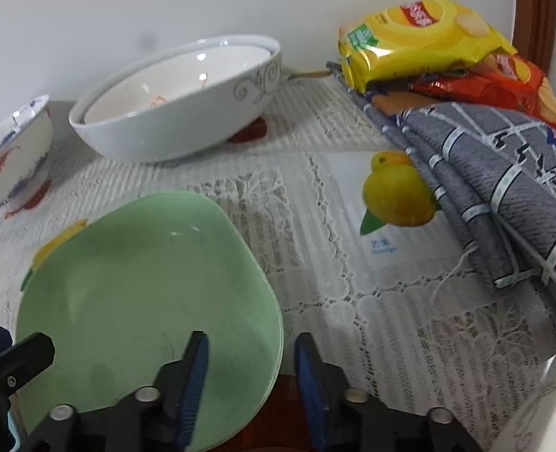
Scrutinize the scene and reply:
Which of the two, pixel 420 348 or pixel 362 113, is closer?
pixel 420 348

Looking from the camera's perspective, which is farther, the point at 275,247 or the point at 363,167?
the point at 363,167

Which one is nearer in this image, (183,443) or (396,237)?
(183,443)

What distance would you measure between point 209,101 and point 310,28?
230 millimetres

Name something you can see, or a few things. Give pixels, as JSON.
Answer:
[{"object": "folded grey checked cloth", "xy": [527, 208]}]

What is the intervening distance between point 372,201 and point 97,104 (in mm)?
267

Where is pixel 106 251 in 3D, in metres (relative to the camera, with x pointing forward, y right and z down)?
(0.157, -0.106, 0.013)

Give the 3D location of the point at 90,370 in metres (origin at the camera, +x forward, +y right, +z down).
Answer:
(0.120, -0.102, 0.077)

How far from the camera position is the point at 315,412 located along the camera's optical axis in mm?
70

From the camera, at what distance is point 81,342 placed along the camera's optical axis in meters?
0.129

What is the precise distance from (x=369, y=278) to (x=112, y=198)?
203mm

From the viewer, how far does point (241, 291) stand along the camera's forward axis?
134mm

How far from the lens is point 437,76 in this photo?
0.240 metres

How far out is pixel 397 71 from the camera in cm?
23.4

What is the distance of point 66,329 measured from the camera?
13.2cm

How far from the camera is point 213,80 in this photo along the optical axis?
11.47 inches

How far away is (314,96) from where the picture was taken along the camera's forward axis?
11.26 inches

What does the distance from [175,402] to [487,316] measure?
0.505ft
